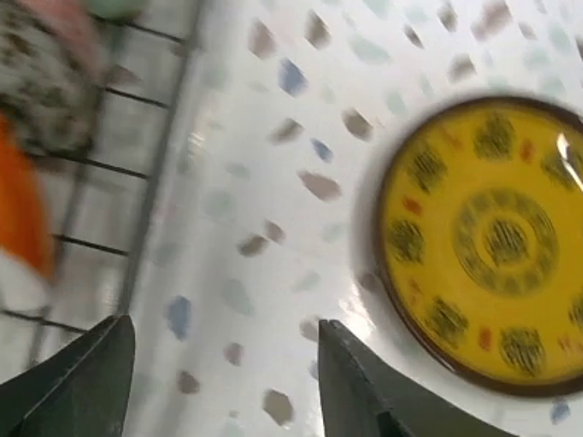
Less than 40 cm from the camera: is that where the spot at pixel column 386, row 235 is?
yes

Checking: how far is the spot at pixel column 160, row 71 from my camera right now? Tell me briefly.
It's about 29.0 cm away.

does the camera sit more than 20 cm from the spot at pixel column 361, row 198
yes

